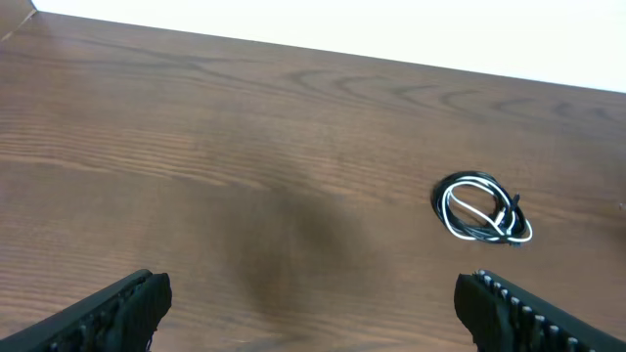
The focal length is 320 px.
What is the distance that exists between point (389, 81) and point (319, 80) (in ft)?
0.455

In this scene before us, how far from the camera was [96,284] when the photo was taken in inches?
13.94

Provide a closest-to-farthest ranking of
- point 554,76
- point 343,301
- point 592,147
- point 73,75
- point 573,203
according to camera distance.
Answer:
point 343,301, point 573,203, point 73,75, point 592,147, point 554,76

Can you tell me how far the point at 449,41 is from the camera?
2.035 feet

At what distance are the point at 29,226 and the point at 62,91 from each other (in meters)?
0.244

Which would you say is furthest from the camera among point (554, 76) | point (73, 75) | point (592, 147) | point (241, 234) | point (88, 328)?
point (554, 76)

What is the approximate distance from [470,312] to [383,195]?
382 mm

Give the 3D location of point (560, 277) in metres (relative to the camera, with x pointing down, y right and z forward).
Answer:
(0.136, 0.330, 0.423)

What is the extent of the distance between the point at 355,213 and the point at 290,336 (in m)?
0.178

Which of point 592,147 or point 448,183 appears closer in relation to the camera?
point 448,183

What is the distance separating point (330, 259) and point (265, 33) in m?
0.465

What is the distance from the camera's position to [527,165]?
1.745ft

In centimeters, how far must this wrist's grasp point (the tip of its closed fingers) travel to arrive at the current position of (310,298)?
29.7

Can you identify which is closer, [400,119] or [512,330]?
[512,330]

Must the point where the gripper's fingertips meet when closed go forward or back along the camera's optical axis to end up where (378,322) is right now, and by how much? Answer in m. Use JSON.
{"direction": "forward", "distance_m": 0.269}

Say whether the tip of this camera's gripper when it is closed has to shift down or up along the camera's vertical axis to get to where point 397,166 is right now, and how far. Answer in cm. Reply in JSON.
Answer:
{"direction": "up", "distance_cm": 4.9}

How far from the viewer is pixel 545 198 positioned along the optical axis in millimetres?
495

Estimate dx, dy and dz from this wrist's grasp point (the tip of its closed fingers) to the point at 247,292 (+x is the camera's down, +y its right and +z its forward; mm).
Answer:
(101, -77, 272)

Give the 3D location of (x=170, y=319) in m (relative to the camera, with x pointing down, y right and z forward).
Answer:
(0.155, -0.157, 0.343)

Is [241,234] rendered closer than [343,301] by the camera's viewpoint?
No

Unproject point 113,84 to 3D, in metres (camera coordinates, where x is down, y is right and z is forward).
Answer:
(-0.154, -0.339, 0.530)

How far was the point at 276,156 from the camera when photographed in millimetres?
483

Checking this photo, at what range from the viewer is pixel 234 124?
1.670ft

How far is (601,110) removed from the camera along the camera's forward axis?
644 millimetres

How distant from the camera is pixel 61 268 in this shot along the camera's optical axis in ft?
1.176

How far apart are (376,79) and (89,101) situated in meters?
0.496

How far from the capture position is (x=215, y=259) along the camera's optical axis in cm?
38.4
